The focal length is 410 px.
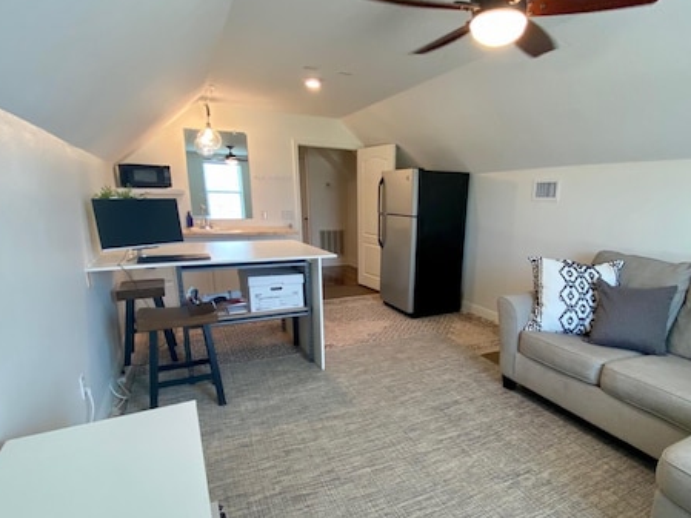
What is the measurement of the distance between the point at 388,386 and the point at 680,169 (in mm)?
2522

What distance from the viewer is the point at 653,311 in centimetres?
217

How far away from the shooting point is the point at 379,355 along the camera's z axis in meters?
3.45

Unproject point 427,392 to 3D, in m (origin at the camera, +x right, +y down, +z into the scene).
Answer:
(0.59, 0.95, 2.74)

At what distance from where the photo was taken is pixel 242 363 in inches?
134

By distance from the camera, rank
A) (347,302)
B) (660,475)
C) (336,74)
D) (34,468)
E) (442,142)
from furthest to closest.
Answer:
(347,302) > (442,142) > (336,74) > (660,475) > (34,468)

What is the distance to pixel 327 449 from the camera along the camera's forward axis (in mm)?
2178

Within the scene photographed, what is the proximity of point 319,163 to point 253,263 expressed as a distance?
4634 millimetres

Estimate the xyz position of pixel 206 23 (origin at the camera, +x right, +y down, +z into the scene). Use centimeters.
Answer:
(-72, -125, 244)

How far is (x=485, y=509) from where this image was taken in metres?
1.67

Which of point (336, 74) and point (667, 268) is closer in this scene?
point (667, 268)

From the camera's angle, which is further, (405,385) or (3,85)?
(405,385)

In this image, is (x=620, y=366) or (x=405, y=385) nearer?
(x=620, y=366)

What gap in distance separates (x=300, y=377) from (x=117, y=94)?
2070 mm

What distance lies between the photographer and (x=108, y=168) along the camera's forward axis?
4.36 m

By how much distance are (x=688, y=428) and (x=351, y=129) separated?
199 inches

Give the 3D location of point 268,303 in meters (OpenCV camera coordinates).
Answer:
(-0.55, 0.35, 3.14)

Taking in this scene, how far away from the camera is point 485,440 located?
2.16m

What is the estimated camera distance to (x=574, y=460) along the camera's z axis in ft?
6.38

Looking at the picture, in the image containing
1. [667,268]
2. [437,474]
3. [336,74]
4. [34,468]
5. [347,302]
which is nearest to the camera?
[34,468]

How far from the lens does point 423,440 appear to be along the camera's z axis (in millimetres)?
2201

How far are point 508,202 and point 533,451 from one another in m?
2.71

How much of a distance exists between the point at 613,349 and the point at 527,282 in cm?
177
